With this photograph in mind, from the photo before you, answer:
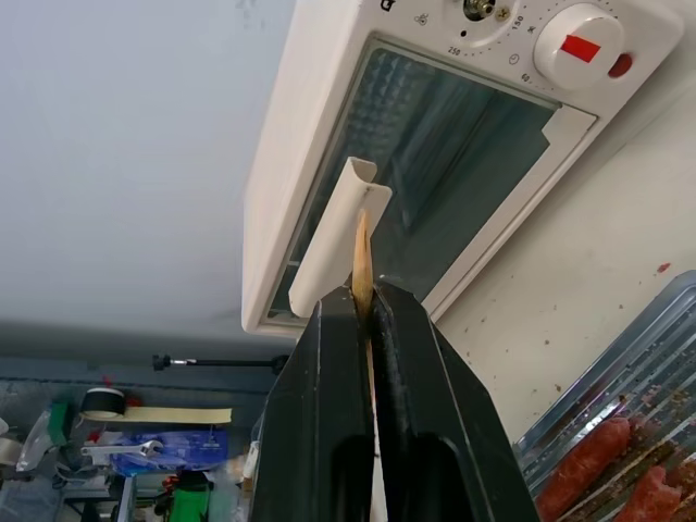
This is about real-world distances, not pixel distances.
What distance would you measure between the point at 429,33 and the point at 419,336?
0.19 metres

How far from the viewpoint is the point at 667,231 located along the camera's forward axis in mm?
232

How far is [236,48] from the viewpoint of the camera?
508 millimetres

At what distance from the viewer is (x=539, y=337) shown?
30.4cm

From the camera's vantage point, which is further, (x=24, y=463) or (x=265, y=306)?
(x=24, y=463)

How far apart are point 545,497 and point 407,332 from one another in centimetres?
25.6

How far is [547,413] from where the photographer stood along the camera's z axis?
0.27m

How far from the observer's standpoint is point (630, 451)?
8.95 inches

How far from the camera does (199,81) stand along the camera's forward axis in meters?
0.54

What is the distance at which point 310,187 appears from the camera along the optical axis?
26.8 cm

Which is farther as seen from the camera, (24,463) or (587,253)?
(24,463)

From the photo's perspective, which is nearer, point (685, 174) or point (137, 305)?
point (685, 174)

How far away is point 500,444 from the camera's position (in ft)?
0.19

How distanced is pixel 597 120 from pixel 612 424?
17.8 cm

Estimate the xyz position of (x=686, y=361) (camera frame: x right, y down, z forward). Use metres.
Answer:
(0.171, 0.052, 0.209)

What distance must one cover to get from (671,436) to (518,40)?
0.21 meters

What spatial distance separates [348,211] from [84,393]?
100.8 centimetres

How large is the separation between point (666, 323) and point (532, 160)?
124 mm

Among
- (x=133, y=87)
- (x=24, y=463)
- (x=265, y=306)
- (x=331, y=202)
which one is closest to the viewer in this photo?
(x=331, y=202)

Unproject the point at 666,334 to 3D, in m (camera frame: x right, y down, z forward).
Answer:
(0.168, 0.040, 0.219)

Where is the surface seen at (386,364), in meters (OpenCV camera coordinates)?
(0.008, 0.018, 0.072)

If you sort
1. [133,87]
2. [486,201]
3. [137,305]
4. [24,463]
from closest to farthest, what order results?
[486,201] → [133,87] → [137,305] → [24,463]

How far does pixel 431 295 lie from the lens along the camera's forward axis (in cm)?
37.3
